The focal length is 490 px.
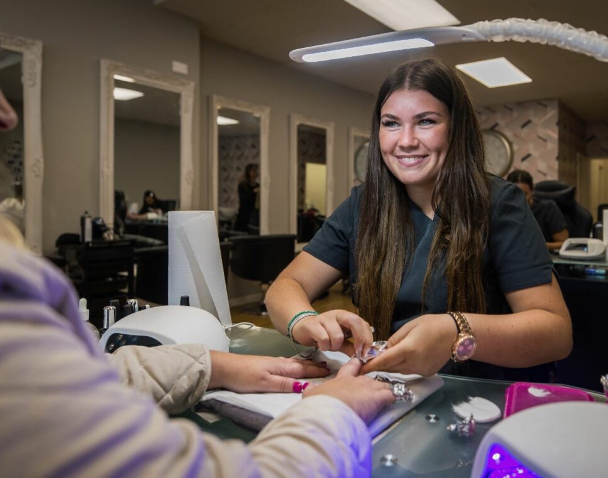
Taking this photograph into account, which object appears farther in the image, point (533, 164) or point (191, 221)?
point (533, 164)

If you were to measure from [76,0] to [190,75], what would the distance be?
1202 millimetres

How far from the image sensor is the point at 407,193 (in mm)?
1509

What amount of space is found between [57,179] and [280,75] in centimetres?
339

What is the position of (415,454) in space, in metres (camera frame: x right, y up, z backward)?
(0.15, -0.30, -0.67)

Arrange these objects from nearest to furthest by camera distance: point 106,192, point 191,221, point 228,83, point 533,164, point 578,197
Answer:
point 191,221 < point 106,192 < point 228,83 < point 533,164 < point 578,197

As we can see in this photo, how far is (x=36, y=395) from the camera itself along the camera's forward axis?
323mm

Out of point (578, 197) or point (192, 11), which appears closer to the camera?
point (192, 11)

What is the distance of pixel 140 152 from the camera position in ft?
14.5

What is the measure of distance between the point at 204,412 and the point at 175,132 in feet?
14.1

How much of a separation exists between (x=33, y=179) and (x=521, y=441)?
392 centimetres

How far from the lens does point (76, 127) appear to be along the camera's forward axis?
3992 mm

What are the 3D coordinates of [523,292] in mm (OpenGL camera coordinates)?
(557, -135, -1235)

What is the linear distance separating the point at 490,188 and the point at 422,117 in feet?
0.90

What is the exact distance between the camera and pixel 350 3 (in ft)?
14.4

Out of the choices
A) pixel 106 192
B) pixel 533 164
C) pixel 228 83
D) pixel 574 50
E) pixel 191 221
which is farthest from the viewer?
pixel 533 164

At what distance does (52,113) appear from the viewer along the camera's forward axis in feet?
12.5

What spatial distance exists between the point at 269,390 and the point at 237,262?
4.50 metres

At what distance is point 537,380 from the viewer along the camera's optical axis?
1405 millimetres

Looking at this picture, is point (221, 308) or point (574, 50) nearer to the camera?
point (574, 50)

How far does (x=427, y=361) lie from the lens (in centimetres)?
89

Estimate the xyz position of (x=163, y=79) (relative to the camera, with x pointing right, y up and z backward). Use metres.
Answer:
(-1.31, 1.49, -4.56)

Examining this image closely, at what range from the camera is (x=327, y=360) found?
1.01 meters
